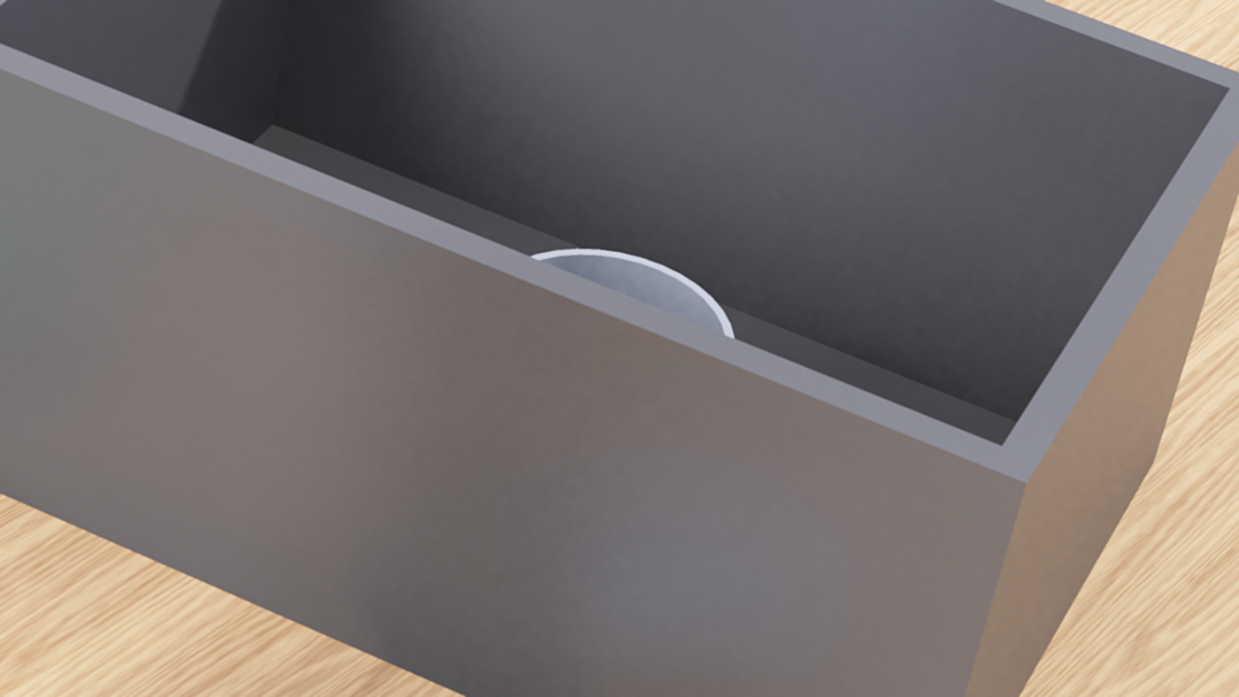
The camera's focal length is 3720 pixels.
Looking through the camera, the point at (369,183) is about 1.44 m away.
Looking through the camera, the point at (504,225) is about 1.43 m away.
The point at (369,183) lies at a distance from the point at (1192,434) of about 0.33 m.
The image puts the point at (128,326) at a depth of 1.20 m.
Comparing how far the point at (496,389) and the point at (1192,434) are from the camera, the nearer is the point at (496,389).
